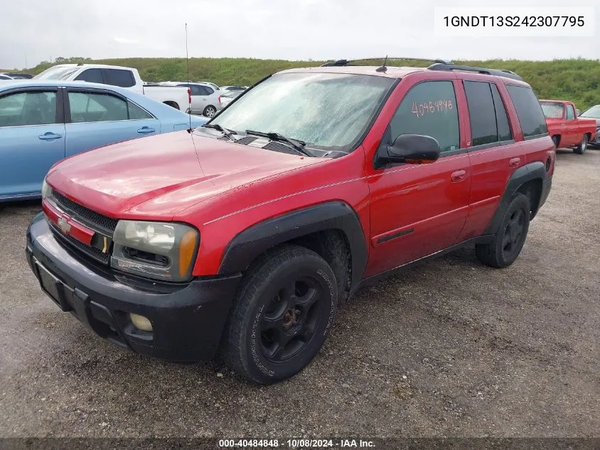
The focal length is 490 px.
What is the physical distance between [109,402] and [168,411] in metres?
0.31

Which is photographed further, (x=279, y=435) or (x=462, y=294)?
(x=462, y=294)

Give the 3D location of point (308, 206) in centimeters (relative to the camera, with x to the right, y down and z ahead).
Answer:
(5, -10, 253)

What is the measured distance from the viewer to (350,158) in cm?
278

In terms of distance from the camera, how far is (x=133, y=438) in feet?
7.27

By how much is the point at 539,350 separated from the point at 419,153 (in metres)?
1.56

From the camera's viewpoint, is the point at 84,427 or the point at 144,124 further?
the point at 144,124

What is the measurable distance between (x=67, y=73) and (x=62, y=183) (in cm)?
1021

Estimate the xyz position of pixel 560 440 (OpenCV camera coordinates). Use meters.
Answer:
(1.27, 1.05, 2.37)

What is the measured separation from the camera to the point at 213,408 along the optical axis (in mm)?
2446

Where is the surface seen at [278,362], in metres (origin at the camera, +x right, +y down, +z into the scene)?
(-0.12, 0.74, 2.62)

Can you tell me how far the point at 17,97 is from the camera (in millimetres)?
5260

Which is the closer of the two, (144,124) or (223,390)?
(223,390)

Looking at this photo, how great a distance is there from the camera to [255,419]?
7.82 feet

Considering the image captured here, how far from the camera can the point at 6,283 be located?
3.69m

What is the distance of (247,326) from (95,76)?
11179 millimetres

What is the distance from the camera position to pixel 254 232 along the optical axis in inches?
89.4

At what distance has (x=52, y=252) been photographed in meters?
2.59

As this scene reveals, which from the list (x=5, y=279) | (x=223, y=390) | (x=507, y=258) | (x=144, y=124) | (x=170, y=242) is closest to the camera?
(x=170, y=242)

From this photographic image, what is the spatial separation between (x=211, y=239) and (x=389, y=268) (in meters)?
1.53

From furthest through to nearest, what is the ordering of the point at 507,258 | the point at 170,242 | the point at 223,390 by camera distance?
the point at 507,258 → the point at 223,390 → the point at 170,242

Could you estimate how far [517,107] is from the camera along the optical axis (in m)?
4.30

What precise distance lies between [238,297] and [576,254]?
4.33m
